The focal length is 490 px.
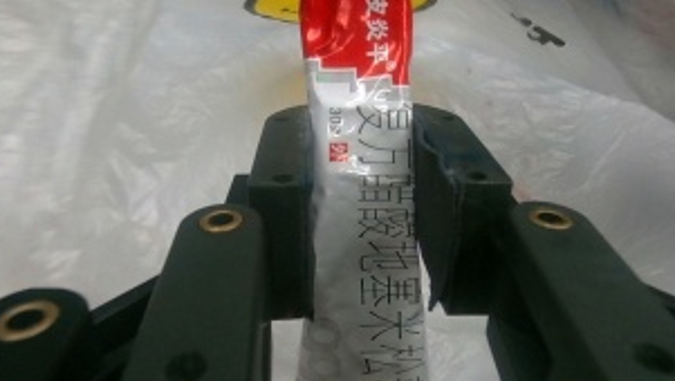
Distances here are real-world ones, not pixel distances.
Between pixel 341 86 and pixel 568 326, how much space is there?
0.201 ft

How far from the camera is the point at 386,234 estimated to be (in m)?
0.099

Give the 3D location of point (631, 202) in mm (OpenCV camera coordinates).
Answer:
(176, 7, 291)

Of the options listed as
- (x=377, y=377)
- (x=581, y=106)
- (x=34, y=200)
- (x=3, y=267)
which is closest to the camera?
(x=377, y=377)

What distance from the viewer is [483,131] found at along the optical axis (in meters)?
0.319

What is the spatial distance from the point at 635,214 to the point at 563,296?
0.883 feet

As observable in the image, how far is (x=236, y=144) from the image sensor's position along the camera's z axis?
0.921 ft

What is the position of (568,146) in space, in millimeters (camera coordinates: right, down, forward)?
(151, -29, 318)

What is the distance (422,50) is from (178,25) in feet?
0.584

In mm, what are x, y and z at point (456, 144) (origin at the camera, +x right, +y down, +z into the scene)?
(23, -9, 93)

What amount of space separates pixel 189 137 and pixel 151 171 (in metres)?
0.030

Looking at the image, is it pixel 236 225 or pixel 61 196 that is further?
pixel 61 196

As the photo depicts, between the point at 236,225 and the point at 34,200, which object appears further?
the point at 34,200

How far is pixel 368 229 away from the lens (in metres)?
0.099

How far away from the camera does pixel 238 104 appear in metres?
0.301

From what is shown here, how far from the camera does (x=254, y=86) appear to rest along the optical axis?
0.314 m

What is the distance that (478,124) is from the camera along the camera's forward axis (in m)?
0.323

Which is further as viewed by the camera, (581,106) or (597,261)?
(581,106)

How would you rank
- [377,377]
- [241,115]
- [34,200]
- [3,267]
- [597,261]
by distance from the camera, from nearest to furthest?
1. [597,261]
2. [377,377]
3. [3,267]
4. [34,200]
5. [241,115]

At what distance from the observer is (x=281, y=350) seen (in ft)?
0.687

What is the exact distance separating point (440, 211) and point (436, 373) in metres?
0.145

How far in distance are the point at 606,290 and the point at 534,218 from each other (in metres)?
0.018

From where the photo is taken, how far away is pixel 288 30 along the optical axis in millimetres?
353
